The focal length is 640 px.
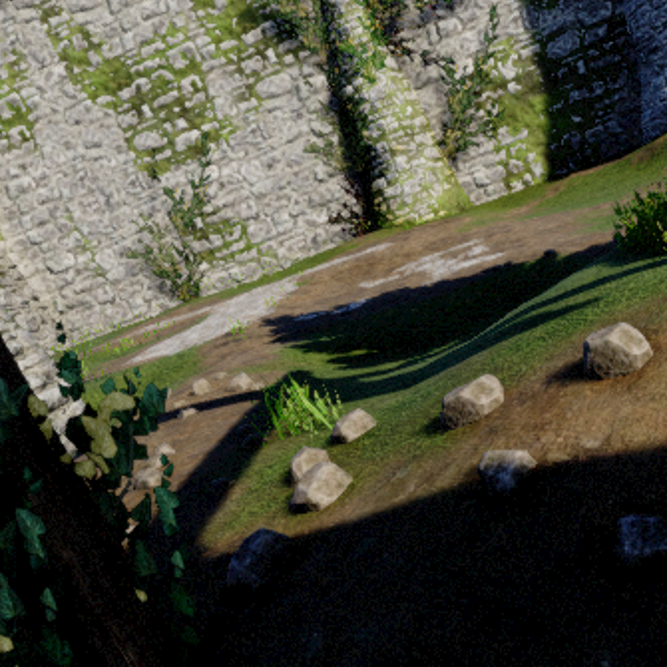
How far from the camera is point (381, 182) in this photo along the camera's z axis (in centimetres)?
2268

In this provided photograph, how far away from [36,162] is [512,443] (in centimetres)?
2657

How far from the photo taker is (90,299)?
1050 inches

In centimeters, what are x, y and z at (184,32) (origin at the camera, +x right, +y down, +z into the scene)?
(-506, -1054, 2348)

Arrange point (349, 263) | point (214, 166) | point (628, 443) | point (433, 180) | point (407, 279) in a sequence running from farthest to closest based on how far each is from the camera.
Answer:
point (214, 166) > point (433, 180) > point (349, 263) > point (407, 279) > point (628, 443)

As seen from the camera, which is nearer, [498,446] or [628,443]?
[628,443]

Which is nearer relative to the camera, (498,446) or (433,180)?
(498,446)

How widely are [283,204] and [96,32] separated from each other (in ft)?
28.3

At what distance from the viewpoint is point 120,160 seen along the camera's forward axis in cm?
2504

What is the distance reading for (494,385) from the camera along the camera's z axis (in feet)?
10.4

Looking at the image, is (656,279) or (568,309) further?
(568,309)

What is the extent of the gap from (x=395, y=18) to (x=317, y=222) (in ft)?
24.8

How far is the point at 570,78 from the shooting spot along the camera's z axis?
21545 mm

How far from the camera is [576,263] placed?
1024cm

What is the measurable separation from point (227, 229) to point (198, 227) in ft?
3.76

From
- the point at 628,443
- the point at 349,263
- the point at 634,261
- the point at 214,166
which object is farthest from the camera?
the point at 214,166

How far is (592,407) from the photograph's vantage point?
8.48 feet

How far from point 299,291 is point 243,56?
10.5m

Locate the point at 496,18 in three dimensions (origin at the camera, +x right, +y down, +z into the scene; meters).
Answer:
(5.68, -10.82, 21.51)

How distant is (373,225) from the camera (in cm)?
2336

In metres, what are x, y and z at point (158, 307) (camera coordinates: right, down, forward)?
(-6.70, -1.01, 26.29)

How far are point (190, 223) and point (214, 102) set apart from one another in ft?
14.7

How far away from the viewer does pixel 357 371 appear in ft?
28.2
